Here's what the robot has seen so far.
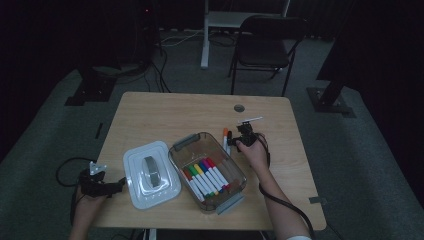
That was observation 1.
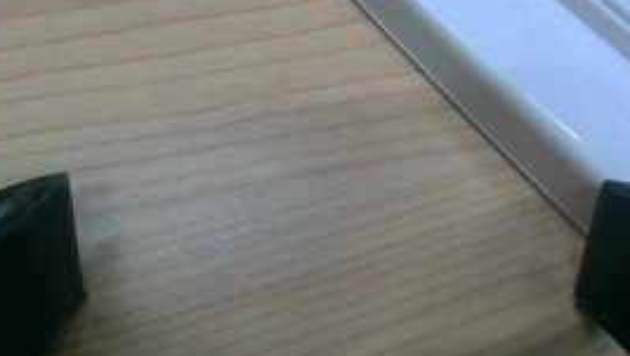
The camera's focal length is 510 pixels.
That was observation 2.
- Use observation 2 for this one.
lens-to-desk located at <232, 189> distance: 108 millimetres.
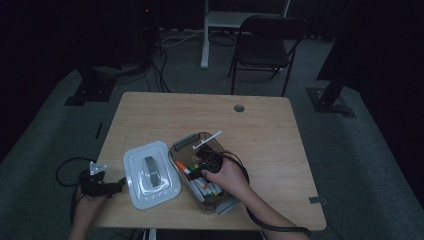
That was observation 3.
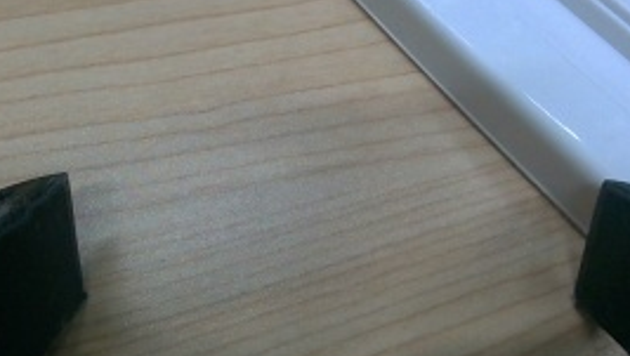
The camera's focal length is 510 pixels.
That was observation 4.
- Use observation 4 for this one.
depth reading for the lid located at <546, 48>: 115 millimetres.
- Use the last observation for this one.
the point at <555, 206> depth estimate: 111 millimetres.
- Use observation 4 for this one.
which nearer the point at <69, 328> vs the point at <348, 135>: The point at <69, 328>.
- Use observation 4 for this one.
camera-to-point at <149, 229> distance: 104 millimetres.
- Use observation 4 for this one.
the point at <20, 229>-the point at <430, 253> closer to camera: The point at <20, 229>.
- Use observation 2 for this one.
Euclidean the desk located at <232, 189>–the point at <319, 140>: 22 millimetres.
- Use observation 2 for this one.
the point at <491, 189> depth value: 112 millimetres.
